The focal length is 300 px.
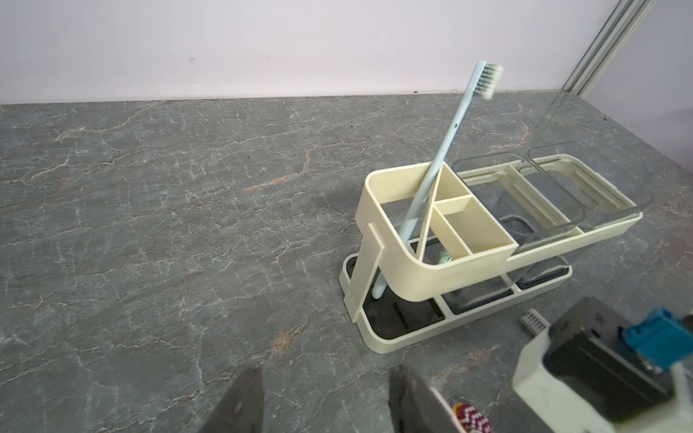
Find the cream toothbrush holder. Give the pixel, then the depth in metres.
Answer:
[472, 267], 0.189 metres

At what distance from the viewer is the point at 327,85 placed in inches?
20.93

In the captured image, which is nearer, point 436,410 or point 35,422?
point 436,410

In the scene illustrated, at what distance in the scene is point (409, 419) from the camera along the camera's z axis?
0.071 metres

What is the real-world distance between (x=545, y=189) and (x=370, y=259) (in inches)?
5.96

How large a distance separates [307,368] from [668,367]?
19.3 centimetres

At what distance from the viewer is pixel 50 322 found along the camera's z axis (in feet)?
0.705

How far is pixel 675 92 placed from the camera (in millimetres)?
594

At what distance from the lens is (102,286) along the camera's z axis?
24.0cm

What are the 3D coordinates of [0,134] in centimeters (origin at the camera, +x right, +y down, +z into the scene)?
(-40.6, -8.9, 32.2)

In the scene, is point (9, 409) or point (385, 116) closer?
point (9, 409)

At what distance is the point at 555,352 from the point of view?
128 mm

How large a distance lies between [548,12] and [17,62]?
844 mm

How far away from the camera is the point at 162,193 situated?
1.024 ft

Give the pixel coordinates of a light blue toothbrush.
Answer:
(443,150)

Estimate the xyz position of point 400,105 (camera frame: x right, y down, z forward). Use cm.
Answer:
(8.9, -17.7, 52.5)

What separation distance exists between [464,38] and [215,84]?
442mm

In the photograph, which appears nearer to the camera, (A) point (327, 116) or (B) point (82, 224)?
(B) point (82, 224)

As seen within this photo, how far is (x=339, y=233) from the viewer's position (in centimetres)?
32.3
